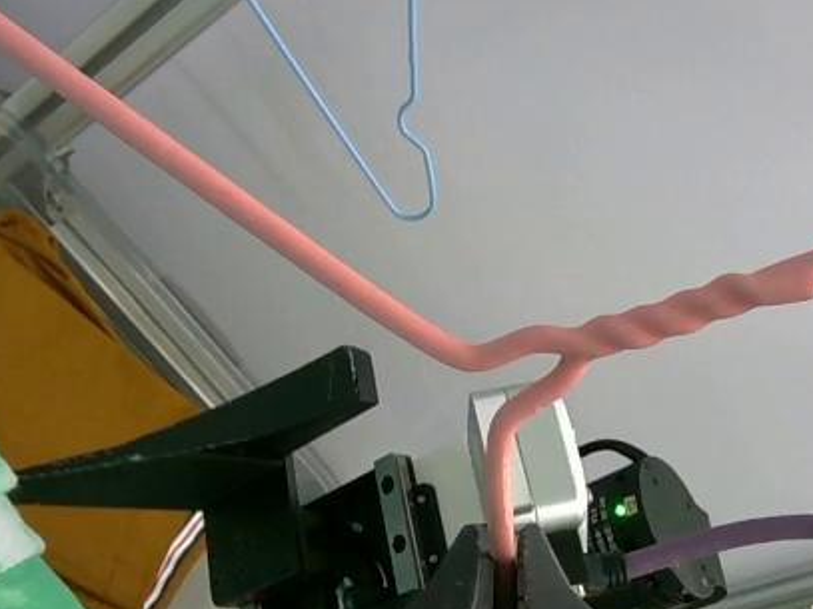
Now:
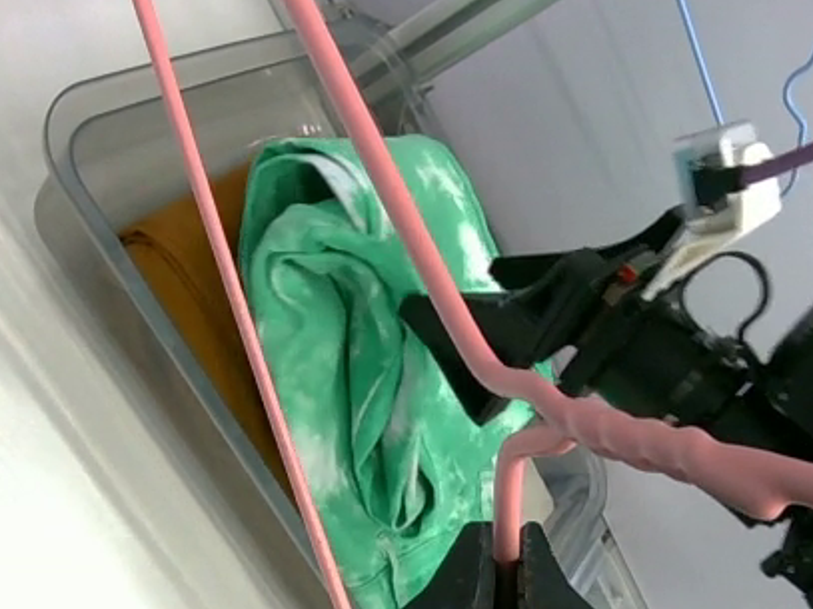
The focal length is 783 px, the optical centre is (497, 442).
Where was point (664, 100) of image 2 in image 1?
[303, 140]
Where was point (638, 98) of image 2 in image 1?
[278, 141]
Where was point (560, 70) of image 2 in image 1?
[197, 122]
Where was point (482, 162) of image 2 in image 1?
[146, 218]
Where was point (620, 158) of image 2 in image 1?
[278, 198]
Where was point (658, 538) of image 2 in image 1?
hidden
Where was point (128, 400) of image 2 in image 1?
out of view
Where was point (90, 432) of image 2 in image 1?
out of view
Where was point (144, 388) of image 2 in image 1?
out of view
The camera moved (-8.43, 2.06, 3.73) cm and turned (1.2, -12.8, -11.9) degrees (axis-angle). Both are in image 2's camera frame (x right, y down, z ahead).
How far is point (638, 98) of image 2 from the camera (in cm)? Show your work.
Same point in image 1: (278, 141)
Lens distortion: small
With the camera's turn undone = (278, 141) rotated by (-1.2, 12.8, 11.9) degrees = (520, 148)
Disparity in x = 520 - 638 = -118 px
Pixels from centre = 520 - 497 = 23 px
Depth = (focal length * move right - pixels from centre * move ahead) / disparity = (783 * (-8.43) - 23 * 3.73) / (-118) = (-6600.69 - 85.79) / (-118) = -6686.48 / (-118) = 56.7 cm
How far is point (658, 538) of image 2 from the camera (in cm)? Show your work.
Same point in image 1: hidden, so can't triangulate
Estimated depth ≈ 81.5 cm
